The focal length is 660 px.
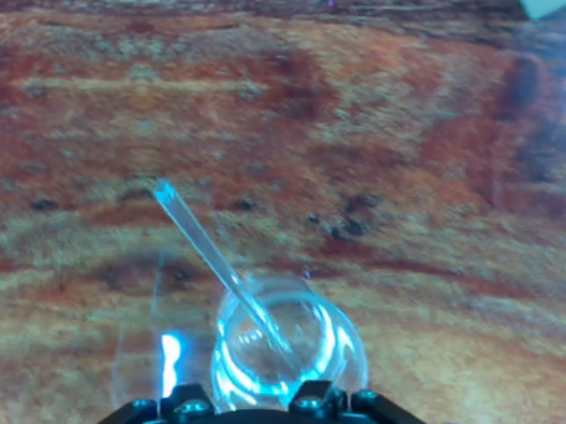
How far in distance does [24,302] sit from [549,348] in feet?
1.352

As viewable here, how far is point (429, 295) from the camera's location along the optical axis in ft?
1.736

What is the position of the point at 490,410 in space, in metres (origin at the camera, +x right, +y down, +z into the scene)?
(0.165, 0.158, 0.537)

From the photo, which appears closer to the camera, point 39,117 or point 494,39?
point 39,117

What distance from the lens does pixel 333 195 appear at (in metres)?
0.519

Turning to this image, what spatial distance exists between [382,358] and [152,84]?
0.278 meters

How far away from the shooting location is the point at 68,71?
0.496m

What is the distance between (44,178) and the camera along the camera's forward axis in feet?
1.631

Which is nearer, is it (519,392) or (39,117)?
(39,117)

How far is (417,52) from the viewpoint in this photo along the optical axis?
1.714 feet

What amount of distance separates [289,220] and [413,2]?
19.3 centimetres

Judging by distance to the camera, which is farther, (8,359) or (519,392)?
(519,392)

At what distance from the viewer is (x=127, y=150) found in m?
0.503

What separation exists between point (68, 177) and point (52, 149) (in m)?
0.024

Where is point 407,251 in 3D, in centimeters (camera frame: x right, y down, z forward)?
(9.8, 3.1, 52.6)

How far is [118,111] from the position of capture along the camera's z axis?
501 mm

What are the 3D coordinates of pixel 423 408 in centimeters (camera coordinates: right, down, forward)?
(11.2, 15.6, 53.2)

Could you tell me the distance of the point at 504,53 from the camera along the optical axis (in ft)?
1.737

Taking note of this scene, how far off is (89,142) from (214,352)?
0.186 m

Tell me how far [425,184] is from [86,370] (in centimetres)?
29.9

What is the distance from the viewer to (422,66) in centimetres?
52.3
